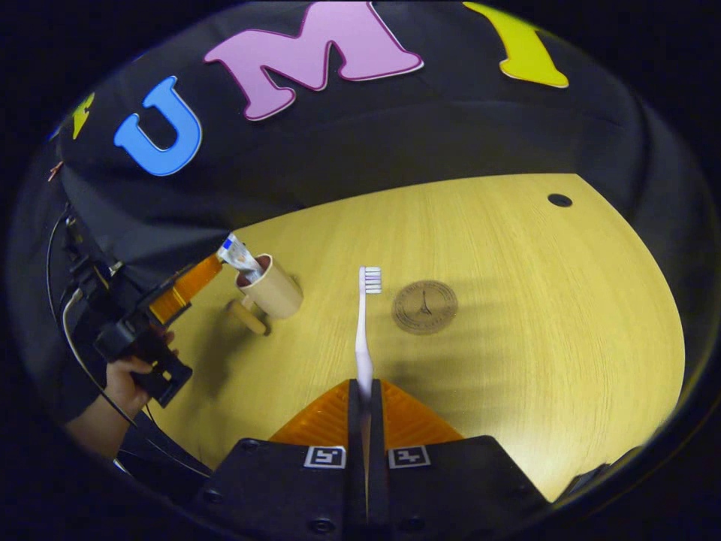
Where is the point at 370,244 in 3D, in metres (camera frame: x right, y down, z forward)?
(0.019, -0.056, 0.457)

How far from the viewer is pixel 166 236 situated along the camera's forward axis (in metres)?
0.66

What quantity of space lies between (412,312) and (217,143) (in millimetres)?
582

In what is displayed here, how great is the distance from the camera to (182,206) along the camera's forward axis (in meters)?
0.59

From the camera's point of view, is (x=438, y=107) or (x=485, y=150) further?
(x=485, y=150)

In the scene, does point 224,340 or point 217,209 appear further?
point 217,209

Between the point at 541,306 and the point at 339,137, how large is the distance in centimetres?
50.1

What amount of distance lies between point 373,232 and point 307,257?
14.9 cm

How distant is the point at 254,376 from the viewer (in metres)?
0.32

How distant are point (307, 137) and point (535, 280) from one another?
51.9 centimetres

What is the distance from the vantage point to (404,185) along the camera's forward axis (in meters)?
0.57

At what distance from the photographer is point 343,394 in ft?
0.38

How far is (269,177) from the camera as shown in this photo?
0.55 metres

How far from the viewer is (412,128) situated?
15.97 inches

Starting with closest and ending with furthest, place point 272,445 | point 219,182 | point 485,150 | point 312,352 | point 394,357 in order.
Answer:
1. point 272,445
2. point 394,357
3. point 312,352
4. point 485,150
5. point 219,182

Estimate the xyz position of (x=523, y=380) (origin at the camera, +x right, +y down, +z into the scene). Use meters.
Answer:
(0.181, 0.135, 0.196)

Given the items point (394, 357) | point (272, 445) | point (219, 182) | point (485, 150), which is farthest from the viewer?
point (219, 182)

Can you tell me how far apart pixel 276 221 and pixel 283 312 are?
42.4 cm

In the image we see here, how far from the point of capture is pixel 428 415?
0.09 m

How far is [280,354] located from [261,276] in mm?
138

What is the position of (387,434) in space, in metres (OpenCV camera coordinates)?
(0.012, 0.076, 0.077)

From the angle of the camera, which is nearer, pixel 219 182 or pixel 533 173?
pixel 533 173

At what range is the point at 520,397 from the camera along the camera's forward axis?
0.18 metres
